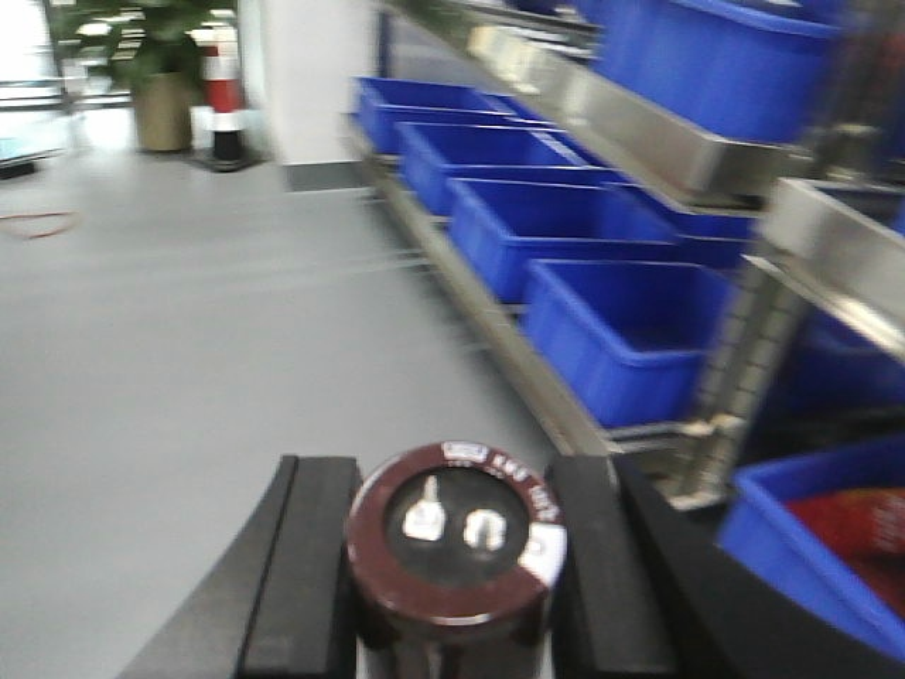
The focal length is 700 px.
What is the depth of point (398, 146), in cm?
217.7
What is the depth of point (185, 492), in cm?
146.7
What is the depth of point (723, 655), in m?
0.073
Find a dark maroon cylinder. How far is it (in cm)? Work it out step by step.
Pixel: (453, 543)
Endpoints: (347, 560), (564, 560)
Apparent size = 564 - 347 = 217 px
Physical size ≈ 3.0 cm
Distance from the camera = focal length × physical size / apparent size = 700 × 3.0 / 217 = 9.7 cm
